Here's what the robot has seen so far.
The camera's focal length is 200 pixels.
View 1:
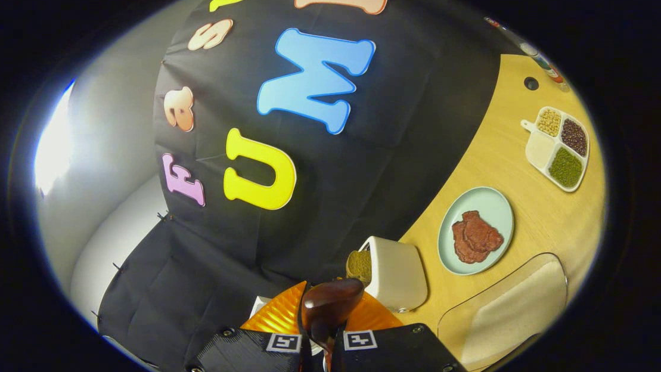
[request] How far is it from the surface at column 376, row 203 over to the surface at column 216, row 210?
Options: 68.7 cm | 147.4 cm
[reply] 68.7 cm
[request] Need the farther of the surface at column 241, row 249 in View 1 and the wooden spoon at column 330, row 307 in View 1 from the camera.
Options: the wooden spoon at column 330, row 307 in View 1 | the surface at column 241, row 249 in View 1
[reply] the surface at column 241, row 249 in View 1
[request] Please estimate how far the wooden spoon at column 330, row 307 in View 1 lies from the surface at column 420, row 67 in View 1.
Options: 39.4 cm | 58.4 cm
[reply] 58.4 cm
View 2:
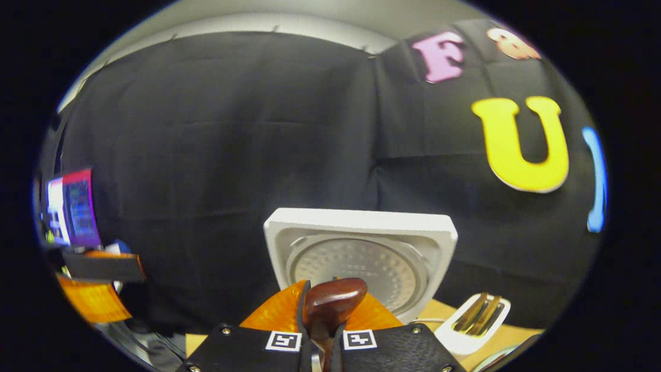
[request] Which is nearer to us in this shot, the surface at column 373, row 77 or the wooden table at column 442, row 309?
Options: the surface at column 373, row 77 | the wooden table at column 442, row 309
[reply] the wooden table at column 442, row 309
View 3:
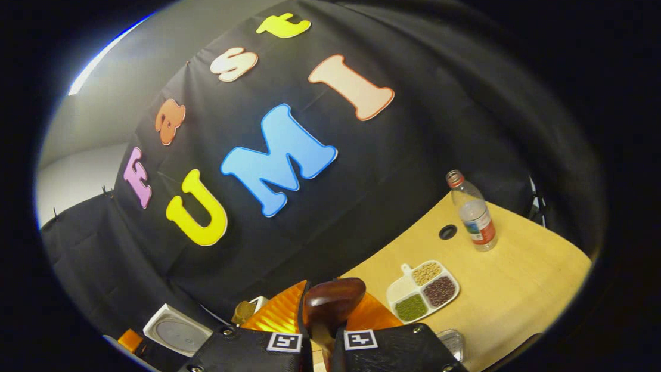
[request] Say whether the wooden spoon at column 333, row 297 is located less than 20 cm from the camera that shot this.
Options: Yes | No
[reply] Yes
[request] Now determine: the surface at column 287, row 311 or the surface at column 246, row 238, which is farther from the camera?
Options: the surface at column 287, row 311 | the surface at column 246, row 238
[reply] the surface at column 246, row 238
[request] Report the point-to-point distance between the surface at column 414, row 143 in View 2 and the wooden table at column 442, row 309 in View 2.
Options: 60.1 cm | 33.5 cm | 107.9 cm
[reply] 60.1 cm
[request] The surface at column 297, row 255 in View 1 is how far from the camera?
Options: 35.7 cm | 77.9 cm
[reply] 77.9 cm
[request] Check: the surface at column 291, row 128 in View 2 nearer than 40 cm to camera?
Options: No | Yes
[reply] No
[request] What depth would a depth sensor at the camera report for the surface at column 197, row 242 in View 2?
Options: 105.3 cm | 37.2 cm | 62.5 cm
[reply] 62.5 cm
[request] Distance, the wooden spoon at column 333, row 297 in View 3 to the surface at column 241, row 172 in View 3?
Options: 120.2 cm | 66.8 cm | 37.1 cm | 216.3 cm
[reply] 66.8 cm
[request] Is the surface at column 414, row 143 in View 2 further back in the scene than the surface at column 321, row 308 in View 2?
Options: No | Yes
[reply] Yes
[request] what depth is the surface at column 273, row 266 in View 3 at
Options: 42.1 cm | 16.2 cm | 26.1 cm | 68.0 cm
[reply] 68.0 cm
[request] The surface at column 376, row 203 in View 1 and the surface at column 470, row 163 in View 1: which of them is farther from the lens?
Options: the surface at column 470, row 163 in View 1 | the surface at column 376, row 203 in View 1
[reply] the surface at column 376, row 203 in View 1
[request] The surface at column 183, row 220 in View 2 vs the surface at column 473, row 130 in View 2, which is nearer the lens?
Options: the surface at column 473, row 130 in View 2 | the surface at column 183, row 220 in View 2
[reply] the surface at column 473, row 130 in View 2
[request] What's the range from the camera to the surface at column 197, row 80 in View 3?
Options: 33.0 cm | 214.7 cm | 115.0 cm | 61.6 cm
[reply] 61.6 cm
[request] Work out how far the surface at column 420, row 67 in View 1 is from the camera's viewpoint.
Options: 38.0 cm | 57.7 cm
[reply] 38.0 cm
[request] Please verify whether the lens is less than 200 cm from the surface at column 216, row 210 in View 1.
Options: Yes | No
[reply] Yes
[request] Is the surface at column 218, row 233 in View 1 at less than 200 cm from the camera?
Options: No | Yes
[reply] Yes
